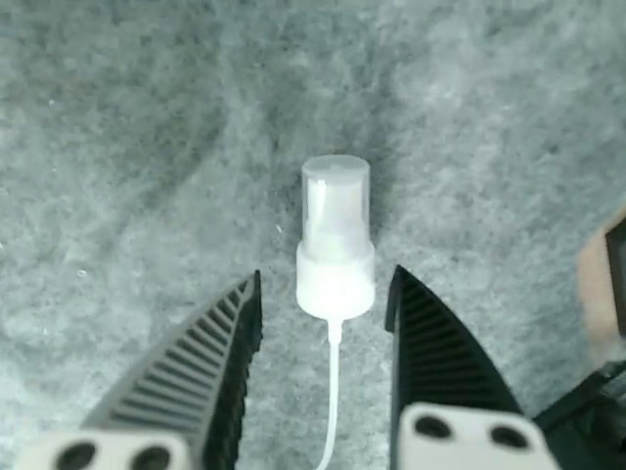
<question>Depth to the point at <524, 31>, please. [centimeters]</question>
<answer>Approximately 11.1cm.</answer>
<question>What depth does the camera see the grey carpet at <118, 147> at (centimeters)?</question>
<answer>About 12.5cm.</answer>
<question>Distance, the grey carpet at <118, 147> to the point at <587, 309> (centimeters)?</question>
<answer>Looks like 16.3cm.</answer>
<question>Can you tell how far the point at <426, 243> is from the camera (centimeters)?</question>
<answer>Close to 14.3cm.</answer>
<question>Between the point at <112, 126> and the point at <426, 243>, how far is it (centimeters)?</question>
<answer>9.9cm or so.</answer>
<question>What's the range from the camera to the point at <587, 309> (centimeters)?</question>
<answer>The point at <587, 309> sits about 15.7cm away.</answer>
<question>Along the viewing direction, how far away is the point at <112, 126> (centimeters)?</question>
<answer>I'd estimate 12.2cm.</answer>
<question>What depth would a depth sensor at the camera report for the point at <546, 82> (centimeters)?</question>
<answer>Looks like 11.7cm.</answer>
